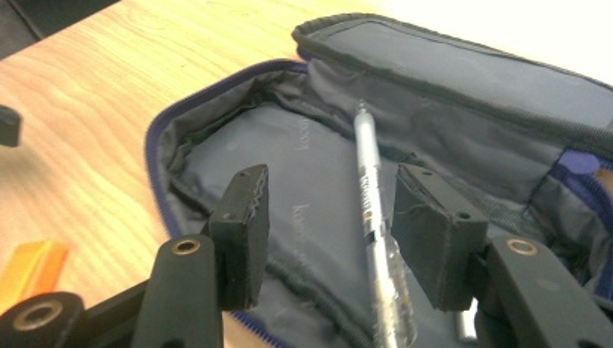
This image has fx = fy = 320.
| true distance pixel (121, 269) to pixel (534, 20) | 36 cm. |
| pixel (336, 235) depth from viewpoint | 16 cm. |
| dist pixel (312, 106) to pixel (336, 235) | 10 cm. |
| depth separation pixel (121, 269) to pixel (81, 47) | 15 cm. |
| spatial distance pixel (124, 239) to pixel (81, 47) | 25 cm. |
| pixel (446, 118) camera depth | 18 cm. |
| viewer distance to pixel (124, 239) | 19 cm. |
